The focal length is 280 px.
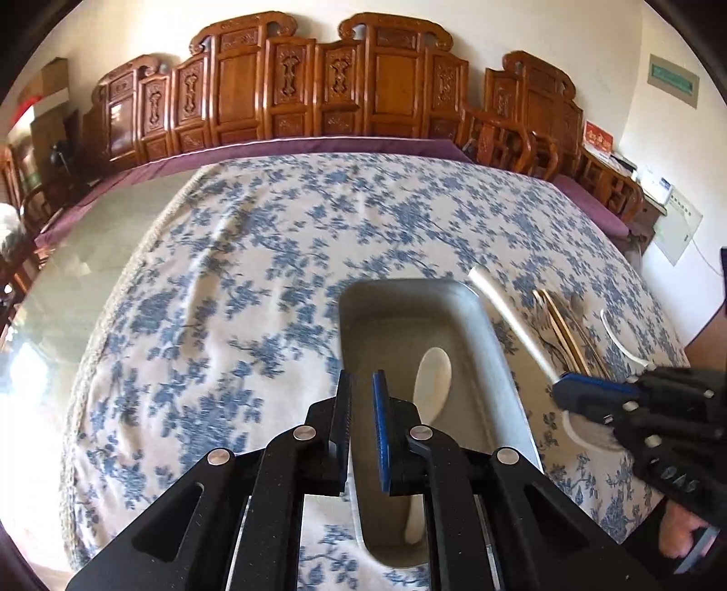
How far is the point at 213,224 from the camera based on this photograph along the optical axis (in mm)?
369

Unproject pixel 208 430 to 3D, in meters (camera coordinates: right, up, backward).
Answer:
(-0.126, -0.099, -0.188)

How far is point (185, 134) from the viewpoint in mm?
939

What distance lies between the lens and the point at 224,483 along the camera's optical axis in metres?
0.057

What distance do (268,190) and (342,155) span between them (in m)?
0.231

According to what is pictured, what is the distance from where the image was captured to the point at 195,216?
38.7cm

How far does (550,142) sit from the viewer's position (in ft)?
2.185

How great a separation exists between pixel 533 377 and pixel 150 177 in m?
1.336

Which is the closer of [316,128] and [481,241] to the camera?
[481,241]

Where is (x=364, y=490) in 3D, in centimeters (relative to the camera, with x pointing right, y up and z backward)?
(0.1, -13.0, -17.1)

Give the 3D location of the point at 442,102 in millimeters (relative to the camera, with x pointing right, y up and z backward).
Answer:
(367, 962, -998)

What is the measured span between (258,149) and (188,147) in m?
0.449

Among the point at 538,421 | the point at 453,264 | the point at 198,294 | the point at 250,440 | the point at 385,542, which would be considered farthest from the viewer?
the point at 453,264

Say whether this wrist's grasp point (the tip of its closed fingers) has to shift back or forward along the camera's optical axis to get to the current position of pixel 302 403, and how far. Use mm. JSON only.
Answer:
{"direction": "forward", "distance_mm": 83}

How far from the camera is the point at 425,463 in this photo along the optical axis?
0.072m

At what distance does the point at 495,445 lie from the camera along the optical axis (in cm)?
19.0

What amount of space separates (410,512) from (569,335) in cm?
26.6

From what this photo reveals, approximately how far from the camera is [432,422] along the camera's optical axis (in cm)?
20.8

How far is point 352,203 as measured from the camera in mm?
421

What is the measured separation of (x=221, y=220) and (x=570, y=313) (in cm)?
52.1

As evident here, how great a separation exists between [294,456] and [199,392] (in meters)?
0.188

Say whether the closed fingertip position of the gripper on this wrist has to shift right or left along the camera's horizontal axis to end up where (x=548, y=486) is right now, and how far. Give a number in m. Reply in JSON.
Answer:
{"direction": "right", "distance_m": 0.049}

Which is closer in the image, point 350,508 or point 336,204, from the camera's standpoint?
point 350,508

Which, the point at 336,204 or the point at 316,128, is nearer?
the point at 336,204

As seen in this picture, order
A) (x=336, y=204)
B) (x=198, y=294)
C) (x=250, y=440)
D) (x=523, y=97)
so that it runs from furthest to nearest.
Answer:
(x=523, y=97), (x=336, y=204), (x=198, y=294), (x=250, y=440)

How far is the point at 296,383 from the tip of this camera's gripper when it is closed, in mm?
113

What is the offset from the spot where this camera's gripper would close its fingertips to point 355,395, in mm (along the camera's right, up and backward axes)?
(-6, -36, -91)
